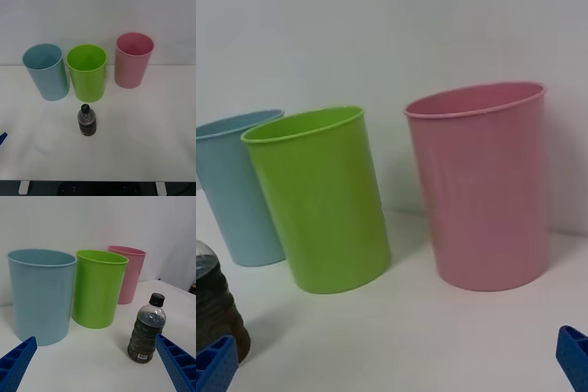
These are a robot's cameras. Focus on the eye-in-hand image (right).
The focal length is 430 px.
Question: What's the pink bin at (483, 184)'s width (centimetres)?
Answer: I'd put it at 14.6 centimetres.

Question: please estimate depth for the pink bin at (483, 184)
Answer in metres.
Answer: Around 0.475 metres.

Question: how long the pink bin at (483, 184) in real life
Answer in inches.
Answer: 10.6 inches end to end.

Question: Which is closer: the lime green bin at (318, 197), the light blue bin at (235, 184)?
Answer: The lime green bin is closer to the camera.

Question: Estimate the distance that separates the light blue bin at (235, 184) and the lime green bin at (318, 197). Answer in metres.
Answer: Straight line: 0.182 metres.

